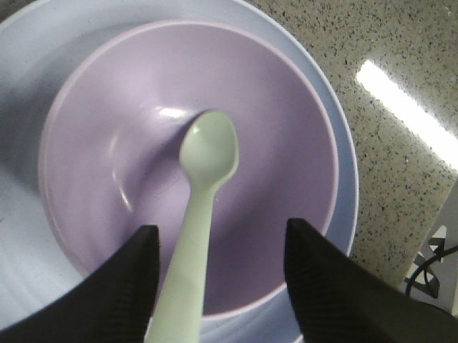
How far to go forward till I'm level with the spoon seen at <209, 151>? About 0.089 metres
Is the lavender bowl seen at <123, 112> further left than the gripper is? Yes
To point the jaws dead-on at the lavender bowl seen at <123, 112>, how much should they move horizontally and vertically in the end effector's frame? Left by 0.051 metres, up by 0.024 metres
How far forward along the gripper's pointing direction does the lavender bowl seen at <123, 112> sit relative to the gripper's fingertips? About 0.084 metres
